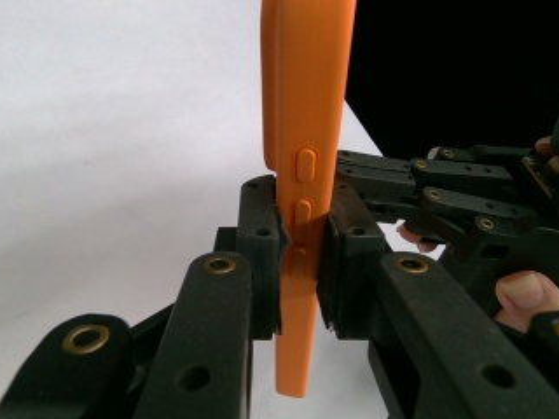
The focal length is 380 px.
Which one's nearer, the spot at pixel column 137, row 178 or the button strip at pixel column 304, row 210? Tell me briefly.
Answer:
The button strip at pixel column 304, row 210 sits closer.
Distance of the spot at pixel column 250, row 91 from camera < 0.26 m? Reply YES or NO.
Answer:
NO.
Which one is farther, camera-wise: the spot at pixel column 395, row 180 or the spot at pixel column 247, row 231? Tell me briefly.
Answer:
The spot at pixel column 395, row 180 is further away.
Please determine how far apart the spot at pixel column 49, row 276 and the button strip at pixel column 304, row 210 are. Round it. Tell me briefly.
Answer:
~0.15 m
From the camera, how far is the spot at pixel column 6, row 215? Round it. Tell me briefly.
Answer:
It's about 0.18 m away.
Please tell me the depth of the spot at pixel column 49, row 276 as seen from the camera. Round it. Tell me briefly.
Answer:
Maybe 0.18 m.
